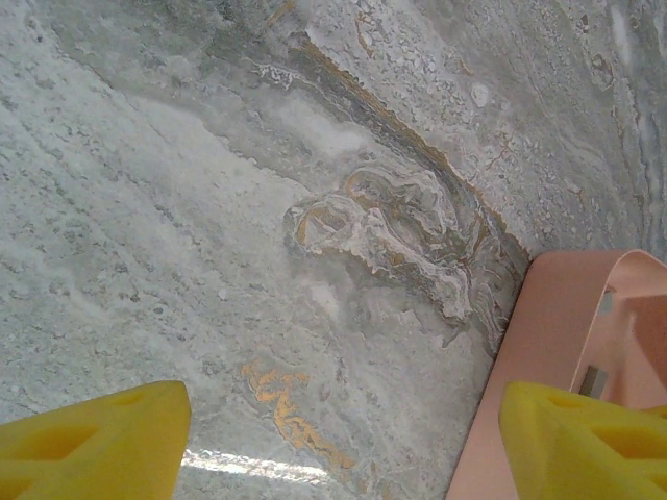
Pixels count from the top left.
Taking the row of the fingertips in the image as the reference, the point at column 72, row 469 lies below it.
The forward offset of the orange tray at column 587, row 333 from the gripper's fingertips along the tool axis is 0.07m.
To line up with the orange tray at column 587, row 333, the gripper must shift right.
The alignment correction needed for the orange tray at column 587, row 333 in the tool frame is 0.10m to the right and 0.03m down.
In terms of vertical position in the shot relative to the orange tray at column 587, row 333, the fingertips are further down.
